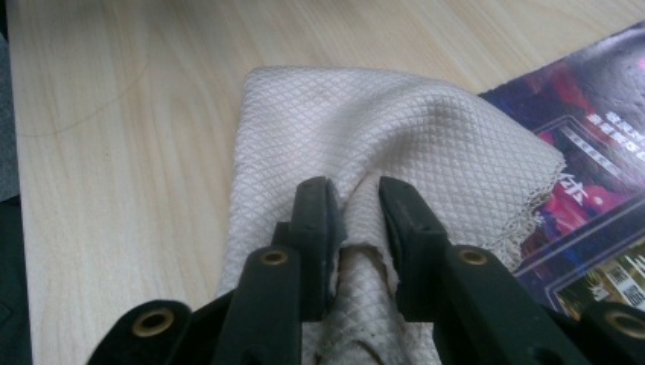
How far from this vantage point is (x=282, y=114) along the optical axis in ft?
0.371

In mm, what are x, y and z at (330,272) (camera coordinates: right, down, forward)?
(2, 20, 74)

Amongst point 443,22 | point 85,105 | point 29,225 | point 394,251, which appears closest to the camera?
point 394,251

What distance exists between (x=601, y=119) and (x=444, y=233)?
113mm

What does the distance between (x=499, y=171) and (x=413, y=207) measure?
0.118ft

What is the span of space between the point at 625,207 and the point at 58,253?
202 mm

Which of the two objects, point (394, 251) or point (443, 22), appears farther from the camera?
point (443, 22)

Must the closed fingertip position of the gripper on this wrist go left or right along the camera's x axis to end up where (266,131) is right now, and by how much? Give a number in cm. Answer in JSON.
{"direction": "left", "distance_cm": 2.7}

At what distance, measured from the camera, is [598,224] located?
113 mm

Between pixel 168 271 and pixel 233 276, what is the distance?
0.041 meters

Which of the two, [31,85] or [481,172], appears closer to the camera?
[481,172]

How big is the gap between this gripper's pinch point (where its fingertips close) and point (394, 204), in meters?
0.032

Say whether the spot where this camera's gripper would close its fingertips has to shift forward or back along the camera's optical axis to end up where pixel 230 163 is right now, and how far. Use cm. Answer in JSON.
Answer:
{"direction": "forward", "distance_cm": 2.0}

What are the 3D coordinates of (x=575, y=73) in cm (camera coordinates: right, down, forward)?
(11.0, -4.7, 14.2)

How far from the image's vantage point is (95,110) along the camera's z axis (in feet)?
0.470

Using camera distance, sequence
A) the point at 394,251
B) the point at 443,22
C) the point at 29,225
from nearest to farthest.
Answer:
1. the point at 394,251
2. the point at 29,225
3. the point at 443,22

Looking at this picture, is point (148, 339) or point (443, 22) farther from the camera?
point (443, 22)

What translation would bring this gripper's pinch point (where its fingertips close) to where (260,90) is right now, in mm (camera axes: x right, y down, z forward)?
(-31, -39, 5)

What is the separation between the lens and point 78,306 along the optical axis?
109mm

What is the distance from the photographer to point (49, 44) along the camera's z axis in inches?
6.27

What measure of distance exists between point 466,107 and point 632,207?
0.076 meters

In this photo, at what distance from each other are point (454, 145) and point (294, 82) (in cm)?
5.8

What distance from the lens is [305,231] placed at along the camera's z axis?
70mm

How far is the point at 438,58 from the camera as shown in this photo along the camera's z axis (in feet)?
0.513

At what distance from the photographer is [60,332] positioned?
4.18 inches

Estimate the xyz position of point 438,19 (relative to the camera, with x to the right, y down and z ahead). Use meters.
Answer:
(0.060, -0.083, 0.168)

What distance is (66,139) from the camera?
5.40 inches
